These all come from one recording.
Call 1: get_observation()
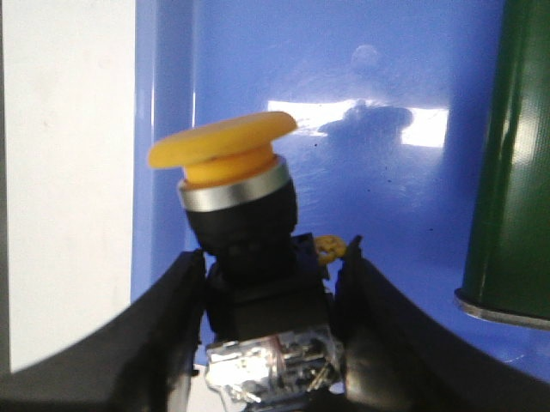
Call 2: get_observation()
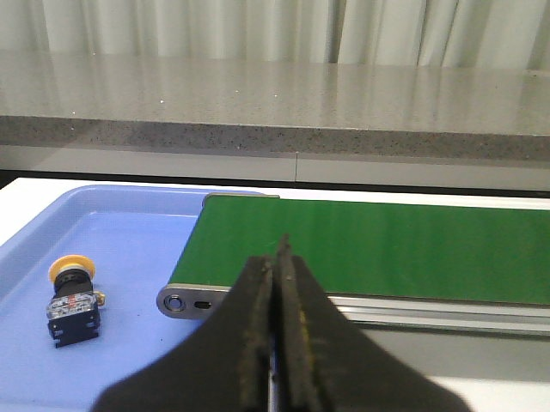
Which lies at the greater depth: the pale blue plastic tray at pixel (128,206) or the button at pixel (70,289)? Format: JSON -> {"value": "pale blue plastic tray"}
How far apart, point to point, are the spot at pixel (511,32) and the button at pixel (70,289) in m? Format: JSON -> {"value_m": 1.193}
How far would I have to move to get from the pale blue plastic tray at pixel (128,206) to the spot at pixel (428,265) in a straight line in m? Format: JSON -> {"value_m": 0.370}
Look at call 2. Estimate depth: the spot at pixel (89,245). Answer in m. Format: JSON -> {"value_m": 0.470}
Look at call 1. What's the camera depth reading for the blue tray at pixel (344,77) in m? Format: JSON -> {"value_m": 0.252}
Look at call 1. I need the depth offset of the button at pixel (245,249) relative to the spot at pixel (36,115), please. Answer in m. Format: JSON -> {"value_m": -0.217}
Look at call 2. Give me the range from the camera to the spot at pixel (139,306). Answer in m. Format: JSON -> {"value_m": 0.384}
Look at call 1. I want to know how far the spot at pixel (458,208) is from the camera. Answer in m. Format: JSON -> {"value_m": 0.245}
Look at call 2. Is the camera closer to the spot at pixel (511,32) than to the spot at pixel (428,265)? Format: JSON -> {"value": false}
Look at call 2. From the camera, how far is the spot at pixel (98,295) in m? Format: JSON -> {"value_m": 0.370}
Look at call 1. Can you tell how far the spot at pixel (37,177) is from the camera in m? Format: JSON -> {"value_m": 0.331}
